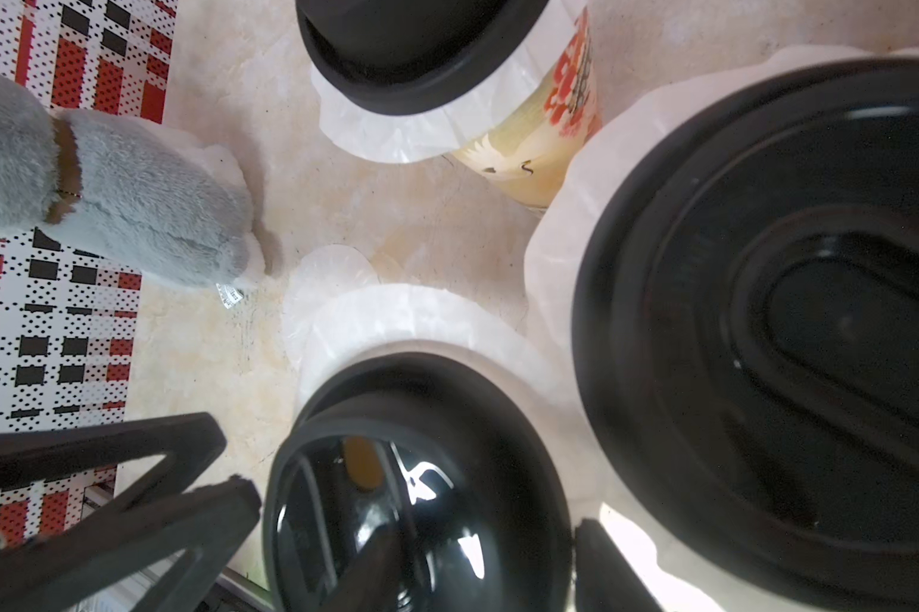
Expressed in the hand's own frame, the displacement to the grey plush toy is 286 mm to the left, 43 mm up and 256 mm forward.
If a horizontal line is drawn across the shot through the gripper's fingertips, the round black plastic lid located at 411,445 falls above it.
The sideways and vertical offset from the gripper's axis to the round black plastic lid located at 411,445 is 17 mm to the left and 26 mm up.
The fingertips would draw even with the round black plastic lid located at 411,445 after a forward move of 7 mm.
